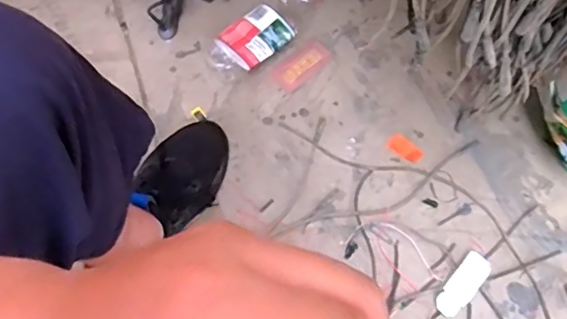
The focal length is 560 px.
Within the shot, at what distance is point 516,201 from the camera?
0.781m

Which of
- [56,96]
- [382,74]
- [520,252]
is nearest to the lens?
[56,96]

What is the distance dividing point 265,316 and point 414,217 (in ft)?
2.120

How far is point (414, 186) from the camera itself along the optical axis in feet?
2.570

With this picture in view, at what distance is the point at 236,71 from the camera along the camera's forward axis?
81.9 cm

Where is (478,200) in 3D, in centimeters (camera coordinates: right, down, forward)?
(27.1, 5.7, 78.1)

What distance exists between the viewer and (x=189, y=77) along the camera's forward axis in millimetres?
833

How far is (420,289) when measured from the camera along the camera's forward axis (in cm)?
73.8

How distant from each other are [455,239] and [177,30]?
1.661 ft

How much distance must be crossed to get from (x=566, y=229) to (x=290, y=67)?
446 mm

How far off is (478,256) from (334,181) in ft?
0.706

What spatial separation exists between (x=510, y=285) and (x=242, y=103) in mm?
446

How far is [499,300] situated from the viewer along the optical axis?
73.8 cm

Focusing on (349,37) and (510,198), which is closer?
(510,198)

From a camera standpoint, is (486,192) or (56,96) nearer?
(56,96)

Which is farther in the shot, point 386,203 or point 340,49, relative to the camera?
point 340,49

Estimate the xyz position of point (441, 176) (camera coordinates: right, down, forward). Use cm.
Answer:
(22.2, 2.4, 78.9)

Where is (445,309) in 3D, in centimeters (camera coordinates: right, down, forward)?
(21.1, 19.5, 73.1)

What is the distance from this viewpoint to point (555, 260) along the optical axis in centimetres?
75.6

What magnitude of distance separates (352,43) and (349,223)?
285mm

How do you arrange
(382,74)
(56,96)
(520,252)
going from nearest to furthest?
(56,96) < (520,252) < (382,74)

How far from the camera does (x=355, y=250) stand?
756mm

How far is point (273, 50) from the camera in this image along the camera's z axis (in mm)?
805
